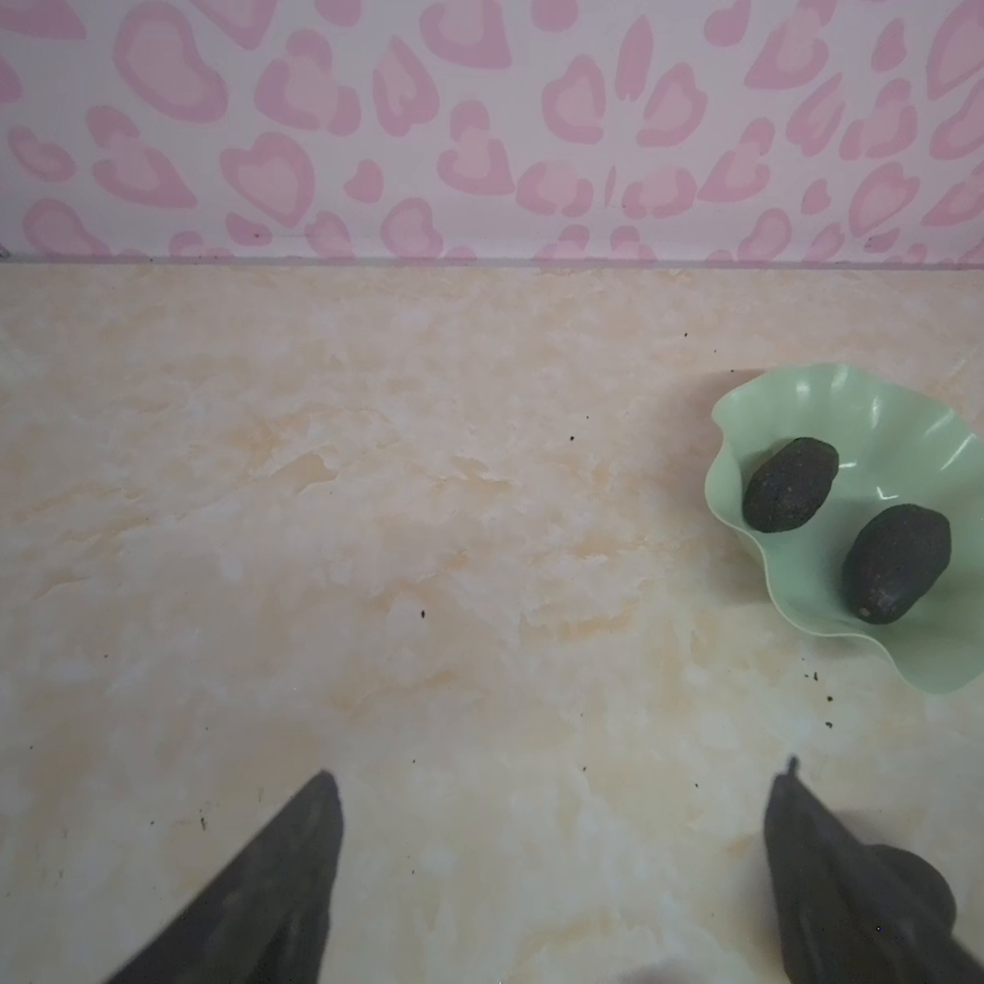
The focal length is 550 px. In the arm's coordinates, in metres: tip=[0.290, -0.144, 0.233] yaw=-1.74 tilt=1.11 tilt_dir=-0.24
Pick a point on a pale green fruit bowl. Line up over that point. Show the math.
Pale green fruit bowl: pixel (905, 442)
Going straight down, the gripper lands at: (485, 889)
Gap right in the image ≈ 0.292 m
Gap up in the image ≈ 0.250 m
Image right, in the arm's axes = (cos(yaw), sin(yaw)) = (cos(-1.74), sin(-1.74)) = (-0.168, -0.986)
Image up, in the arm's axes = (-sin(yaw), cos(yaw)) = (0.986, -0.168)
Move = gap right × image right + gap up × image up = 0.292 × (-0.168, -0.986) + 0.250 × (0.986, -0.168) = (0.197, -0.330) m
Target = tip + move = (0.290, -0.144) + (0.197, -0.330) = (0.487, -0.474) m
Distance to move = √(0.197² + (-0.330)²) = 0.384 m
Lined up to begin with (within 0.02 m)? 0.384 ≥ 0.02, so no
